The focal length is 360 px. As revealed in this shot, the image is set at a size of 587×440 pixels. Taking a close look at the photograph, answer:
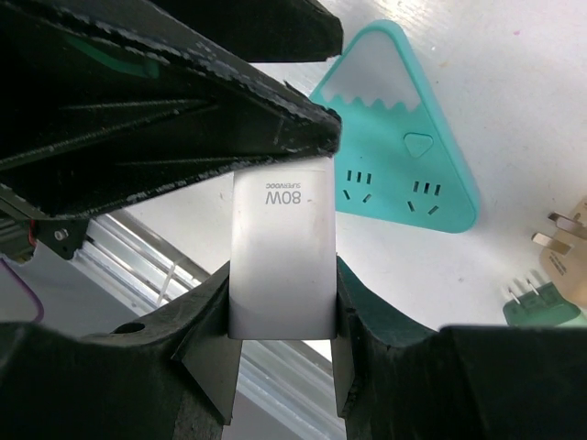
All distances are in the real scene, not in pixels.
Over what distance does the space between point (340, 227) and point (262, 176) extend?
0.596ft

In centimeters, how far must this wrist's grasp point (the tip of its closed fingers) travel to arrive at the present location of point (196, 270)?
22.2

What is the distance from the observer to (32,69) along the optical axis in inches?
2.80

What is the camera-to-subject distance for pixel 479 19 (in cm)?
21.2

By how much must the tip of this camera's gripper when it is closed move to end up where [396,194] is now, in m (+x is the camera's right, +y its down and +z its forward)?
(0.066, -0.034, 0.080)

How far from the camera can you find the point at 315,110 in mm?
89

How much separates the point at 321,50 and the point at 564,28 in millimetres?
171

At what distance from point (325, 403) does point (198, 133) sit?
327 mm

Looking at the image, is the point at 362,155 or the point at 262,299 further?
the point at 362,155

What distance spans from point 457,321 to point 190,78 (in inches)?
10.69

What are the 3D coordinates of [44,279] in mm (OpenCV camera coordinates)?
(-304, 72, 424)

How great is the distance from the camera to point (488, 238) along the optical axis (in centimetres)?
25.0

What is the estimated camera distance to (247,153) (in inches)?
3.80

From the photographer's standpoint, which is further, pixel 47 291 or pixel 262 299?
pixel 47 291

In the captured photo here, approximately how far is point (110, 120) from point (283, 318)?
6.5 centimetres

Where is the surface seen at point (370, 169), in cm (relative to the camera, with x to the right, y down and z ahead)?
(4.4, -3.1, 22.7)

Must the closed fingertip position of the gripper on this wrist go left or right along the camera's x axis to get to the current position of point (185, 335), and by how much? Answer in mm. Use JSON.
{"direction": "left", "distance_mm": 18}

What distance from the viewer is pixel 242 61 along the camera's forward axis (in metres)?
0.08

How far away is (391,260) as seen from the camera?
0.28 m

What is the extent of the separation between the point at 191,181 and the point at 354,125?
0.14 meters

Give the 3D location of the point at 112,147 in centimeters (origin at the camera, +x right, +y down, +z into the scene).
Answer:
(-4.8, -1.8, 9.2)

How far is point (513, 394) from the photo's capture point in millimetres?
30

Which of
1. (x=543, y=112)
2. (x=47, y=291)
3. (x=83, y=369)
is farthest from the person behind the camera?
(x=47, y=291)

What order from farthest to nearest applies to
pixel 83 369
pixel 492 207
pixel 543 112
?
pixel 492 207
pixel 543 112
pixel 83 369

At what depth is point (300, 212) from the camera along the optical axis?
0.346ft

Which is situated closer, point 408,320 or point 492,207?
point 408,320

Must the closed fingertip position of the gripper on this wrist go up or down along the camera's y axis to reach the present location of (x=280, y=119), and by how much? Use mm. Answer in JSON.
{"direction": "up", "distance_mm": 42}
